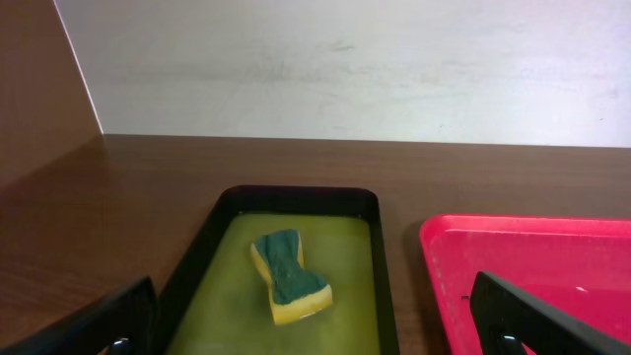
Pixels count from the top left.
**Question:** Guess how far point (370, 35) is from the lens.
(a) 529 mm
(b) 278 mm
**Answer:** a

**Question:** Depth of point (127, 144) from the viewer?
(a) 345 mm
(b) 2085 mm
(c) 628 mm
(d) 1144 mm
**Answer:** c

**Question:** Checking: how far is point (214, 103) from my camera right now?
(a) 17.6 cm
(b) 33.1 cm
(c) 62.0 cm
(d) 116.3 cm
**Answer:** c

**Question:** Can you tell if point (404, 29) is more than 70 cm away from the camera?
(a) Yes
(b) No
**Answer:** b

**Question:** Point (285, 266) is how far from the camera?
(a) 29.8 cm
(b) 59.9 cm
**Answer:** a

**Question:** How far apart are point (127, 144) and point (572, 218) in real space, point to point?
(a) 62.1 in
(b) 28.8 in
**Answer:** b

